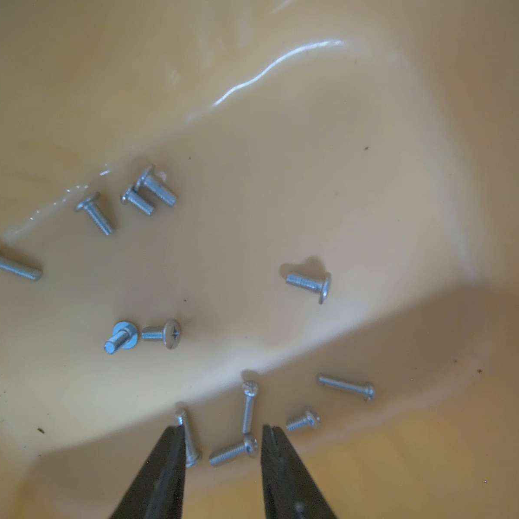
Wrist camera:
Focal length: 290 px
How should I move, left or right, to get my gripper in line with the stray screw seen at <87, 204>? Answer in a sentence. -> To reach the stray screw seen at <87, 204>, the hand has to go left.
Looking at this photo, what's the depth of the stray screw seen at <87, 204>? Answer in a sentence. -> The image puts the stray screw seen at <87, 204> at a depth of 11.3cm.
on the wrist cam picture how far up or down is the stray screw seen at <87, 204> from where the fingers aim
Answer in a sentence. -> Looking through the wrist camera, the vertical separation between the gripper's forward line and the stray screw seen at <87, 204> is 5.9cm up.
